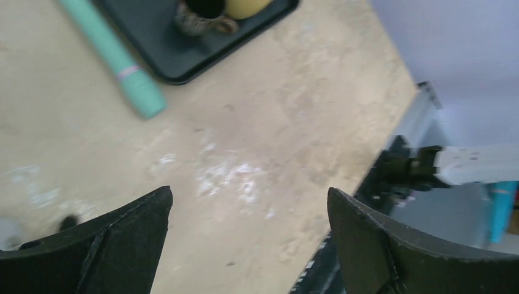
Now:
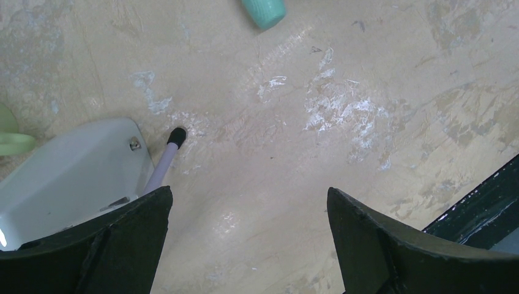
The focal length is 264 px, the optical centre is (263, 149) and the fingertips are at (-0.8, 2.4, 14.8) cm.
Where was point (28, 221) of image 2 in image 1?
out of view
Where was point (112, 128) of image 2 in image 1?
out of view
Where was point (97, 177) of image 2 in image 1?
out of view
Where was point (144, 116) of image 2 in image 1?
[27, 210]
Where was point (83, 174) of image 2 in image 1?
out of view
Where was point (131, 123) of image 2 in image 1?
[10, 221]
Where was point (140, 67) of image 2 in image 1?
[21, 163]
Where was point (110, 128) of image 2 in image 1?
out of view
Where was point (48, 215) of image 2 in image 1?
out of view
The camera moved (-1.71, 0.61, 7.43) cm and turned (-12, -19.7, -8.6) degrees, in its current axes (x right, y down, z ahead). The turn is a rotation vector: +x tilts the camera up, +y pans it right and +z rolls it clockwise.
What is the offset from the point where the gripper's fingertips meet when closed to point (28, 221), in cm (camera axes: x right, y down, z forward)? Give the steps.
In image 1: out of view, so can't triangulate
Estimated depth ~ 17.1 cm
Right of the camera ~ -15.4 cm
Down from the camera ~ 4.7 cm
Offset = (right, down, depth) - fingertips = (-15.4, 4.7, 17.1) - (-0.8, 2.4, 14.8) = (-14.6, 2.3, 2.3) cm
If I closed now, would that point be between the fingertips? no
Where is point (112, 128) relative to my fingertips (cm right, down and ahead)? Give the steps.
In image 1: out of view, so can't triangulate
Estimated depth ~ 29.9 cm
Right of the camera ~ -17.3 cm
Down from the camera ~ -2.4 cm
Offset = (right, down, depth) - fingertips = (-17.3, -2.4, 29.9) - (-0.8, 2.4, 14.8) = (-16.5, -4.8, 15.1) cm
If I closed now, would that point be between the fingertips? no
